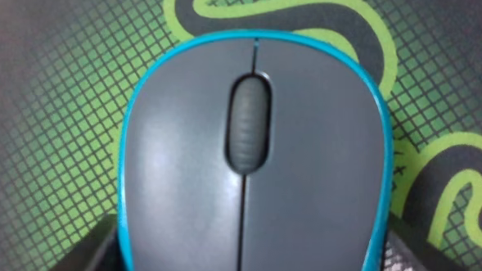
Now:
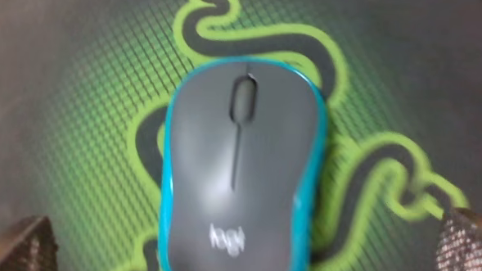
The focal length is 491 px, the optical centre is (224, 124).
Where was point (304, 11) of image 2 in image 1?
out of view
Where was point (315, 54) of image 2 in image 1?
[351, 29]
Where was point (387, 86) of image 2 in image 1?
[455, 67]
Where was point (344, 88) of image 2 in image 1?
[393, 72]
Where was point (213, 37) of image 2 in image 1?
[215, 15]
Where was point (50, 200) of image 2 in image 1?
[18, 234]
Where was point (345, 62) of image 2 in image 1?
[394, 38]
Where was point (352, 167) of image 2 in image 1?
[409, 180]
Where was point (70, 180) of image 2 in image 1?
[41, 207]
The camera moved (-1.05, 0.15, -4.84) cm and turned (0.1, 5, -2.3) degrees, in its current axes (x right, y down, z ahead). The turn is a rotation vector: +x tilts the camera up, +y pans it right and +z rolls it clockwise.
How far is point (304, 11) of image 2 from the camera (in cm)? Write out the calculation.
In image 1: out of view, so can't triangulate
Estimated depth ≈ 20.2 cm
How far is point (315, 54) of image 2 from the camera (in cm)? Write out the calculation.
In image 1: (351, 29)
Lens distortion: small
Without the rotation = (351, 29) rotated by (-0.1, -5, 2.3) degrees = (310, 36)
Parallax in y = 36 − 54 = -18 px
Pixels from centre = 36 − 124 = -88 px
Depth = (focal length × move down − pixels from centre × move ahead) / parallax = (491 × 0.15 − (-88) × (-4.84)) / (-18) = (73.65 − 425.92) / (-18) = -352.27 / (-18) = 19.6 cm
